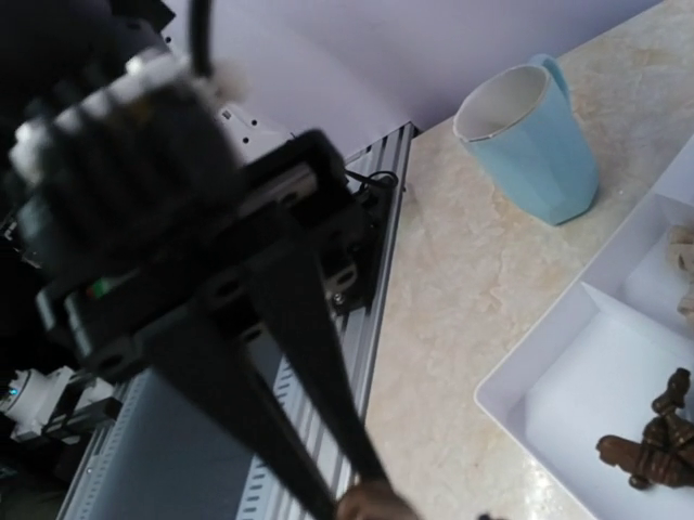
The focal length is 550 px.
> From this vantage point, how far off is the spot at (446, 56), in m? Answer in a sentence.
The distance between the lens and the spot at (446, 56) is 0.668 m.
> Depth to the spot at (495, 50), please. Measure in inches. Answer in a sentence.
The spot at (495, 50) is at a depth of 25.4 in.
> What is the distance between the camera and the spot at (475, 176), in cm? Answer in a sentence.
The spot at (475, 176) appears at a camera distance of 56.1 cm.
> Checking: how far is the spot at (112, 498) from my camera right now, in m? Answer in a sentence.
The distance between the lens and the spot at (112, 498) is 0.648 m.
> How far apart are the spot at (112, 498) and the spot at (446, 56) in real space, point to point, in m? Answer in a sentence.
Measured point to point, the spot at (112, 498) and the spot at (446, 56) are 0.708 m apart.
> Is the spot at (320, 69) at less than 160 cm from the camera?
Yes.
